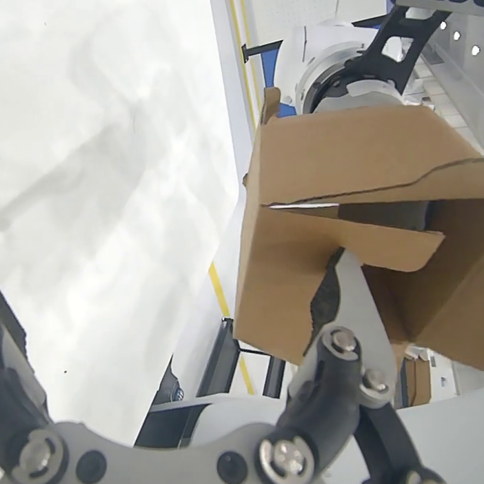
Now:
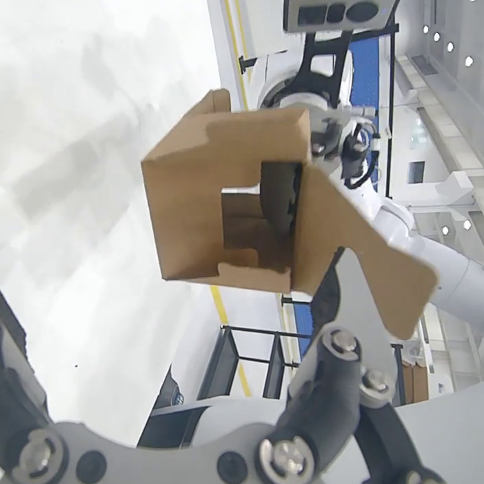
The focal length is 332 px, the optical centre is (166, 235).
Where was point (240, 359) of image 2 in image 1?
[241, 352]
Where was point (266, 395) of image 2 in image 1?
[266, 392]
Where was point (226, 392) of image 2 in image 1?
[226, 388]
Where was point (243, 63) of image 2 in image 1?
[246, 51]
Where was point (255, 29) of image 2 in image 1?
[258, 16]
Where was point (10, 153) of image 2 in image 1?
out of view
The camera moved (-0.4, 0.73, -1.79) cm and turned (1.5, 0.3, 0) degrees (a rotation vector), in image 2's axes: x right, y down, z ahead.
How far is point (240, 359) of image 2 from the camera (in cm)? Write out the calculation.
In image 1: (241, 352)
Lens distortion: small
With the camera's turn undone = (241, 352) rotated by (-1.5, -0.3, 0) degrees = (240, 362)
Disparity in y = 362 − 359 = 3 px, too small to triangulate
Depth by eye ≈ 247.4 cm
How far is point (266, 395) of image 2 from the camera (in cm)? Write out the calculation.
In image 1: (266, 392)
Lens distortion: small
With the camera's turn undone = (266, 392) rotated by (-1.5, -0.3, 0) degrees = (265, 403)
Disparity in y = 403 − 395 = 8 px, too small to triangulate
Depth by eye ≈ 187.9 cm
